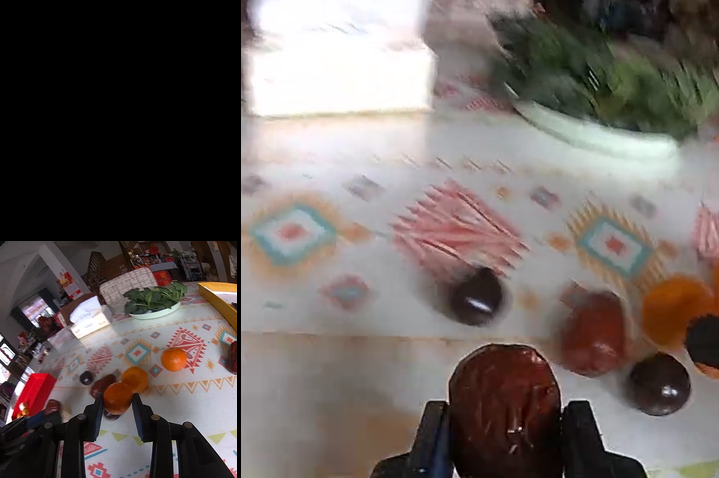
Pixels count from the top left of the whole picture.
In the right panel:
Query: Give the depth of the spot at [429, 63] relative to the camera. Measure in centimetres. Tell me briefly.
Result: 36.1 cm, roughly.
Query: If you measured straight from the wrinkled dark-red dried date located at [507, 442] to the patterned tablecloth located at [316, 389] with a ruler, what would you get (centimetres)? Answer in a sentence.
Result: The distance is about 11.6 cm.
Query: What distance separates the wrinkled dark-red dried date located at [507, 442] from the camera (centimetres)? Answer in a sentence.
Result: It's about 9.8 cm away.
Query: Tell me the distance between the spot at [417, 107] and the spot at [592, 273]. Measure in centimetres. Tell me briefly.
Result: About 20.0 cm, straight-line.
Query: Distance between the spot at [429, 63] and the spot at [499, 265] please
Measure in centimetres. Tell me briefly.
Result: approx 18.4 cm
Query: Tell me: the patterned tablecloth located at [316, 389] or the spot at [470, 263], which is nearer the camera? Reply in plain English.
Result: The patterned tablecloth located at [316, 389], by the look of it.
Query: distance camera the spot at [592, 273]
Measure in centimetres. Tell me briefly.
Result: Roughly 26.6 cm.
